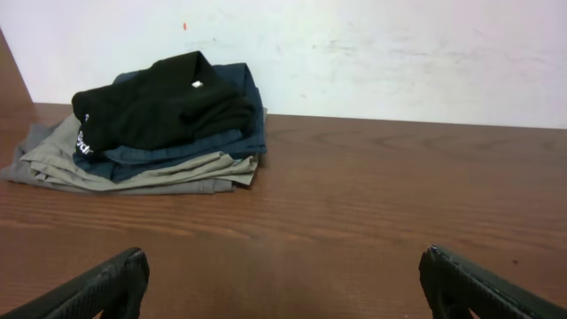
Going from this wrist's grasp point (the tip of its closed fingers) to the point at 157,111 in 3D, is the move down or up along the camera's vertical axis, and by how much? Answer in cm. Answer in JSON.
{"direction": "up", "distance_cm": 9.6}

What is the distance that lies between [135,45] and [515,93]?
2.499ft

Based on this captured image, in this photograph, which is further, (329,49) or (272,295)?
(329,49)

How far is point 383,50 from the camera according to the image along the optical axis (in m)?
0.541

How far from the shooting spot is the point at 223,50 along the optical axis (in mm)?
548

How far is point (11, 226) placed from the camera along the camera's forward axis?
0.317m

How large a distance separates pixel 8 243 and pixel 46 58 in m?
0.433

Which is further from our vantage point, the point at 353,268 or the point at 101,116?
the point at 101,116

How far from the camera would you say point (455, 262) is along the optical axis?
3.17 inches

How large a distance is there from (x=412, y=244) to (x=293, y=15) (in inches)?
16.64

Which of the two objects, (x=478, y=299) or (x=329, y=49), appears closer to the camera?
(x=478, y=299)

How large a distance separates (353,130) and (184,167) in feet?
1.102

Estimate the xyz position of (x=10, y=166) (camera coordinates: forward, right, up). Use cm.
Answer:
(37.6, -36.4, -0.8)

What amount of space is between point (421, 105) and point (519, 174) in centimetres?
21.7

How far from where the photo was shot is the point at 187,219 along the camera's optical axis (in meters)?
0.340

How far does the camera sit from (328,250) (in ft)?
1.016

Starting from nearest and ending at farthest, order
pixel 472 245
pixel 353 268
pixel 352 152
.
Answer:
1. pixel 353 268
2. pixel 472 245
3. pixel 352 152

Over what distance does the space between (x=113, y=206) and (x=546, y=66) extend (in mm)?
781

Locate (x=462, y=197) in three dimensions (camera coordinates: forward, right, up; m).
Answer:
(0.399, 0.247, -0.052)

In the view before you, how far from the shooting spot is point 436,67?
0.556 m

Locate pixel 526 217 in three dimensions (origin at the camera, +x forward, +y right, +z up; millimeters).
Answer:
(369, 312, -74)

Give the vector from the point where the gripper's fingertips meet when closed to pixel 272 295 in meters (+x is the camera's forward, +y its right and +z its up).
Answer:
(0.166, -0.011, -0.090)

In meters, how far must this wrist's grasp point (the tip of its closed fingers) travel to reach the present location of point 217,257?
0.221

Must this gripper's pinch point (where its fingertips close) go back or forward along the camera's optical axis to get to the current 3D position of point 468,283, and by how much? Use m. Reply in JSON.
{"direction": "back", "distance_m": 0.023}

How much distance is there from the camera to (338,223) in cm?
34.5

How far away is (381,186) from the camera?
41.2 centimetres

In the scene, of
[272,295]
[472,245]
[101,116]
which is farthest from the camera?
[101,116]
